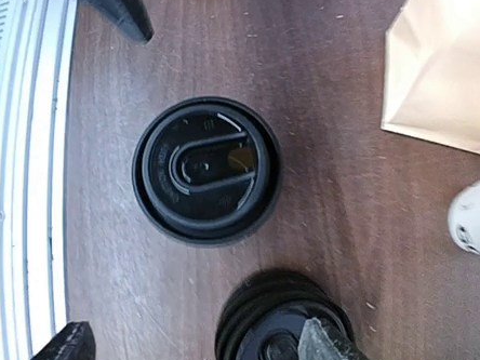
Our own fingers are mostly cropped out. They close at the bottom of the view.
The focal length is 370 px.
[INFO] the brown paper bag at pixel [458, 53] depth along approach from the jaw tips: 13 cm
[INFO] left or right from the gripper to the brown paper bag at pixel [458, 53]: Right
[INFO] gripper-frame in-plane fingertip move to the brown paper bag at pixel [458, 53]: Right 16 cm, up 7 cm
